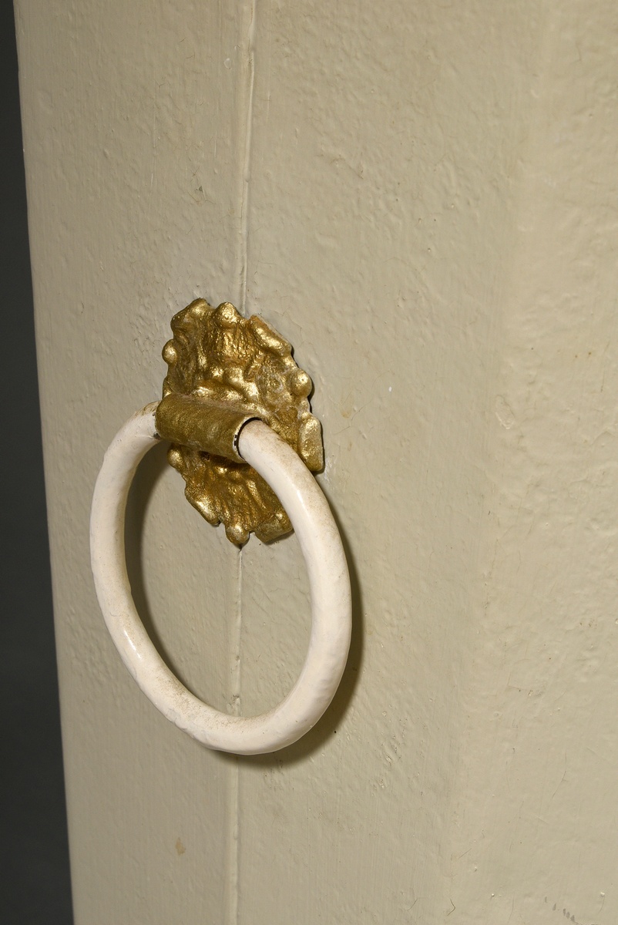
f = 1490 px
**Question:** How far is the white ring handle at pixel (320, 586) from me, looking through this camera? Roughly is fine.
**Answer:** roughly 313 millimetres

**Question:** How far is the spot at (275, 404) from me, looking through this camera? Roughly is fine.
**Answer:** roughly 329 millimetres

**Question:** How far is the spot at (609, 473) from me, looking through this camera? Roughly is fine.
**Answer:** roughly 315 millimetres

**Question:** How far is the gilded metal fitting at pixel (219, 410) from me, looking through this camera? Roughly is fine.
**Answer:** roughly 329 millimetres

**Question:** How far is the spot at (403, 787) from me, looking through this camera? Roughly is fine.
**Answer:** roughly 331 millimetres

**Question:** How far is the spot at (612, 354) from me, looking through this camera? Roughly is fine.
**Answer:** roughly 303 millimetres

